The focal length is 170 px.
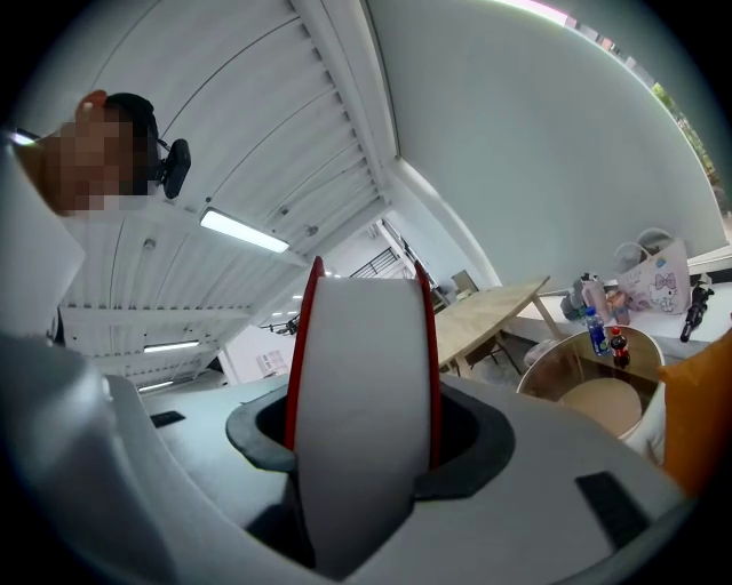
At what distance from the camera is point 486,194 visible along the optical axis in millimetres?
1054

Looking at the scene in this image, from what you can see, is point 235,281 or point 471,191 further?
point 235,281

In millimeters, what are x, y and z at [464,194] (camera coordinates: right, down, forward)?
(863, -827, 1294)

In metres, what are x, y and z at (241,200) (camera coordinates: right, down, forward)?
(-1.353, -0.951, 1.504)

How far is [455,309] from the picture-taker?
5.318 ft

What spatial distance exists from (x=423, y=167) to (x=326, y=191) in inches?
51.20

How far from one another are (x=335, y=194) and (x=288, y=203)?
2.307 ft

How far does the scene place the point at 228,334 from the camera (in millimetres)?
3663

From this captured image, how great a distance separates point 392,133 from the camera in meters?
1.440

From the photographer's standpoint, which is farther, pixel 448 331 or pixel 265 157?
pixel 265 157

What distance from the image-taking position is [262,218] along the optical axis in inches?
75.01

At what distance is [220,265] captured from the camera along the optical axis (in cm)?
205.1

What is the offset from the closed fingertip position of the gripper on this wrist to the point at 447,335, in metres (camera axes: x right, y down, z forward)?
(0.549, 0.264, 0.969)

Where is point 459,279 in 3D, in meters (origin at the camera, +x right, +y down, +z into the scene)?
(1.282, -0.125, 2.232)

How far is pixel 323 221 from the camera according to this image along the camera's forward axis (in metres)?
2.668

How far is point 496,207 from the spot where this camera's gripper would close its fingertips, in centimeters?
150.2

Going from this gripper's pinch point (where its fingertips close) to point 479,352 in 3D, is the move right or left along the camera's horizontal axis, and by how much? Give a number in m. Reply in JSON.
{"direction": "right", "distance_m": 0.905}

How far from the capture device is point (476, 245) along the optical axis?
1.588 m

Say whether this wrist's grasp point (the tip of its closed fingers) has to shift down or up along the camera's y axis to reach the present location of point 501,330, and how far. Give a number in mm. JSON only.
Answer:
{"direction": "down", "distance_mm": 470}

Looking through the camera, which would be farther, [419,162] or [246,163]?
[419,162]

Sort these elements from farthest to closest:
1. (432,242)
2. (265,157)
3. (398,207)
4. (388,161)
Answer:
(398,207), (432,242), (388,161), (265,157)

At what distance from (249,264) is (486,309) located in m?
3.108

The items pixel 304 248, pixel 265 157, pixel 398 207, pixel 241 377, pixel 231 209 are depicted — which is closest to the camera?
pixel 265 157

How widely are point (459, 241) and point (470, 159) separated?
33.38 inches

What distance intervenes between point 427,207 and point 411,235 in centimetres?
151.0

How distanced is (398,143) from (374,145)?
0.275 m

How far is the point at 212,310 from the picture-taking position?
2.671m
